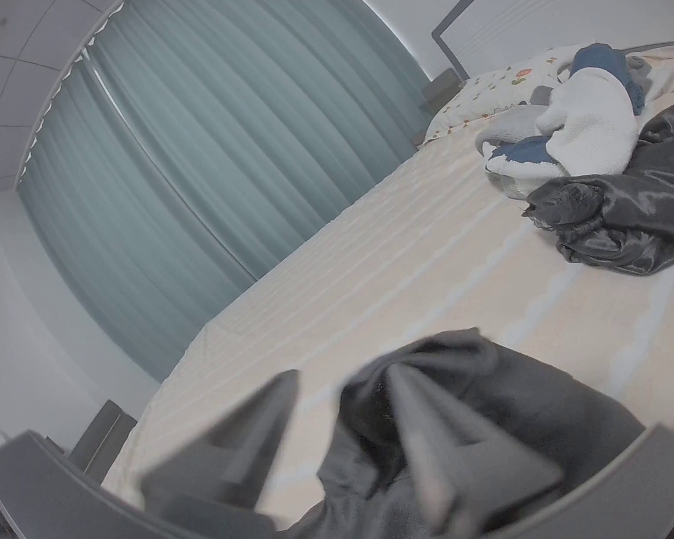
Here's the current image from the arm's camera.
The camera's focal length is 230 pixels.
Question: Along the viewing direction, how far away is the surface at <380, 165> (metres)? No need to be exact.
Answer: 1.31 metres

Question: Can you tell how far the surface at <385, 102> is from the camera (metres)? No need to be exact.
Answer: 1.19 metres

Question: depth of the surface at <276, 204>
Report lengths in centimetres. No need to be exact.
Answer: 132 centimetres

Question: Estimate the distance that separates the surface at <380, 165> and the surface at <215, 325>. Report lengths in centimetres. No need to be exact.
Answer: 128 centimetres

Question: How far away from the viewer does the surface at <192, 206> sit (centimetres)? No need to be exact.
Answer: 127 centimetres

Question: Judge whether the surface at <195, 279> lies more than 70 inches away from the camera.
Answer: nope

